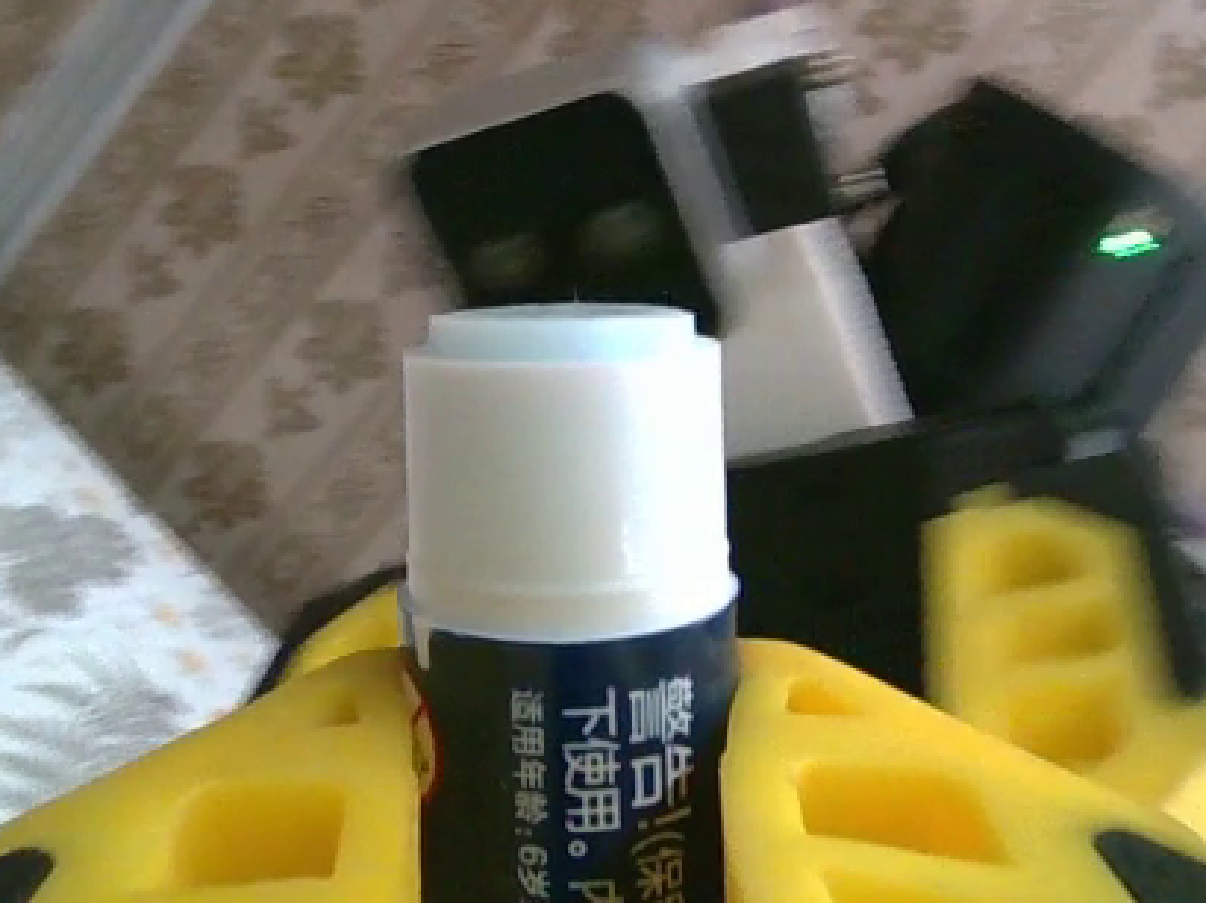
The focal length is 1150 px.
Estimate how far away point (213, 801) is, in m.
0.07
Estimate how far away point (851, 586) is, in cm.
16.0
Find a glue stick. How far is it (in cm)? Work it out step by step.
Pixel: (566, 472)
Opposite edges: (410, 651), (733, 651)
Span in the image = 733 - 410 = 323 px
Actual span ≈ 2.2 cm
Distance from the camera = focal length * actual span / span in the image = 1150 * 2.2 / 323 = 7.8 cm
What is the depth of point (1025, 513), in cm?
13.2
